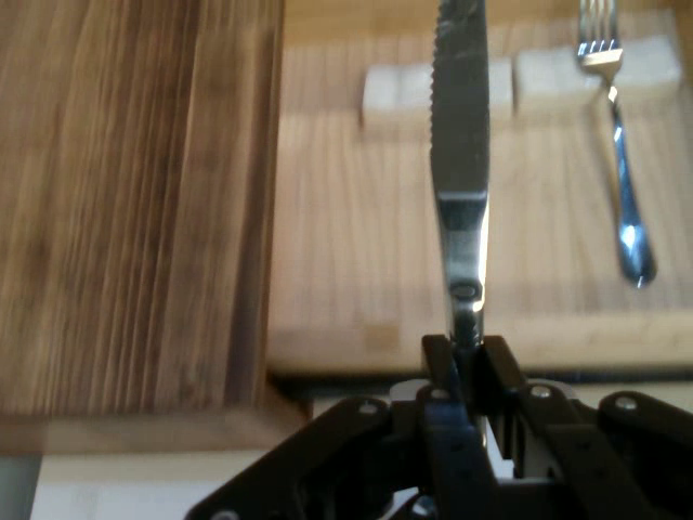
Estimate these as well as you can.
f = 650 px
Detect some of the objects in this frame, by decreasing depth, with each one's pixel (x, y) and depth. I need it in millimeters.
white block: [399, 96]; 468 mm
white block: [547, 81]; 453 mm
silver fork: [599, 49]; 451 mm
white block: [651, 69]; 446 mm
light wooden board: [356, 282]; 441 mm
dark wooden board: [138, 138]; 374 mm

